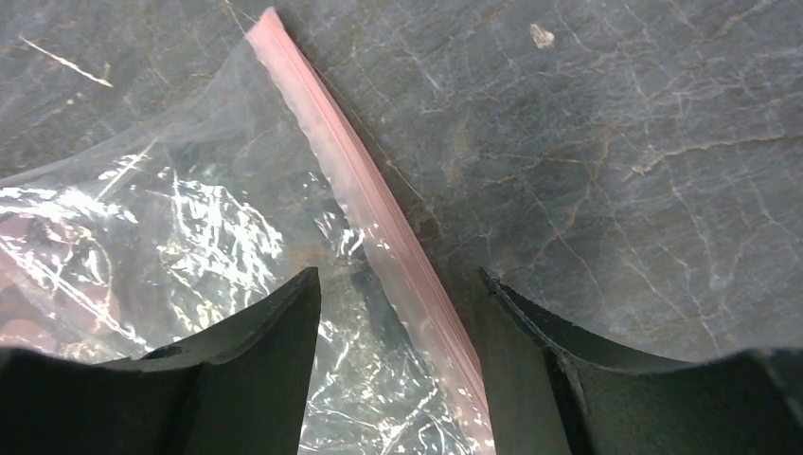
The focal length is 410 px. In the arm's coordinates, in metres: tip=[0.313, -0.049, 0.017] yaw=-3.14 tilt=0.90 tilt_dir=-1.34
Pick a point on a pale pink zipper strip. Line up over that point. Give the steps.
Pale pink zipper strip: at (400, 264)
Going straight down, the gripper lands at: (401, 272)
Gap right in the picture ≈ -0.001 m
Gap up in the picture ≈ 0.002 m
Picture right, in the arm's axes = (cos(yaw), sin(yaw)) = (cos(-3.14), sin(-3.14)) = (-1.000, -0.002)
Picture up, in the arm's axes = (-sin(yaw), cos(yaw)) = (0.002, -1.000)
Move = gap right × picture right + gap up × picture up = -0.001 × (-1.000, -0.002) + 0.002 × (0.002, -1.000) = (0.001, -0.002) m
Target = tip + move = (0.313, -0.049) + (0.001, -0.002) = (0.314, -0.051) m
Distance to move = √(0.001² + (-0.002)²) = 0.002 m
Lined up before the move (within 0.02 m)? 0.002 < 0.02, so yes
